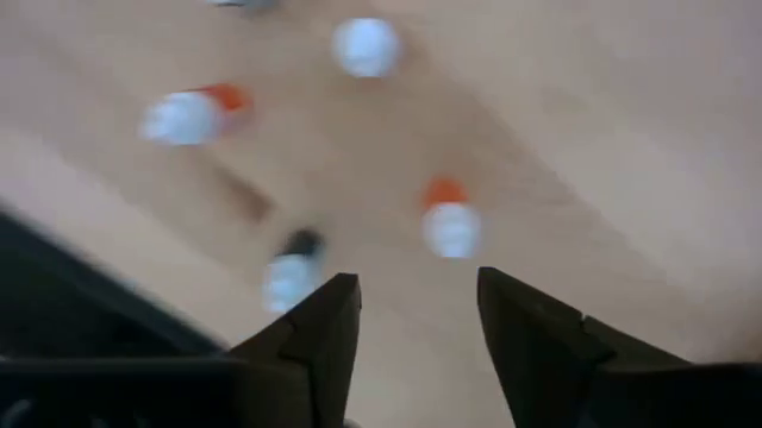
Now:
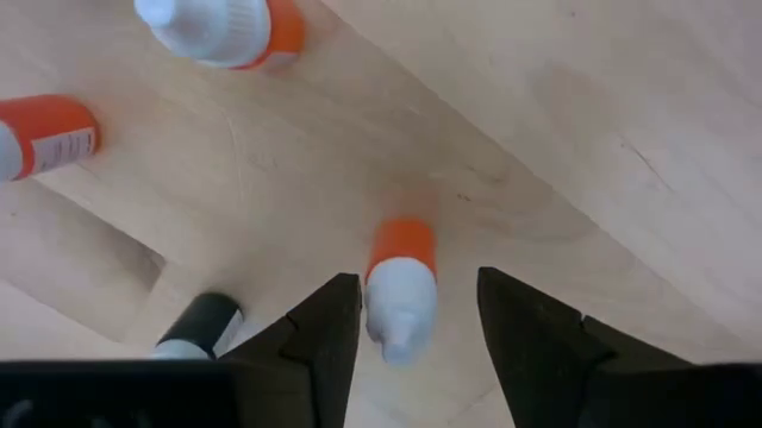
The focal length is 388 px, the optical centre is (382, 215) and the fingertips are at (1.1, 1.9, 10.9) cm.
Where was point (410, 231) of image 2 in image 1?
[449, 188]
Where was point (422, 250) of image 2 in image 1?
[459, 197]
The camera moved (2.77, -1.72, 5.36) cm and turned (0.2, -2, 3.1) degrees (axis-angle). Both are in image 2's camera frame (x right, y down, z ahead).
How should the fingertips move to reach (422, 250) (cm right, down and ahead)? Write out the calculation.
In image 1: (459, 197)
Lens distortion: small
Without the rotation = (459, 197) rotated by (-0.2, 2, -3.1) degrees = (472, 194)
Disparity in y = 194 - 250 = -56 px
Pixels from centre = 194 - 215 = -21 px
Depth = (focal length · move down - pixels from centre · move ahead) / disparity = (388 · (-1.72) - (-21) · 5.36) / (-56) = (-667.36 - (-112.56)) / (-56) = -554.8 / (-56) = 9.9 cm
Right of the camera = (x - centre x) · depth / focal length = (422 - 382) · 9.9 / 388 = 1.0 cm
Down from the camera = (y - centre y) · depth / focal length = (250 - 215) · 9.9 / 388 = 0.9 cm
From the fingertips = (right, down, depth) - fingertips = (1.0, 0.9, 9.9) - (1.1, 1.9, 10.9) = (-0.1, -1.0, -1.0) cm
Would the fingertips close on that exact spot? maybe
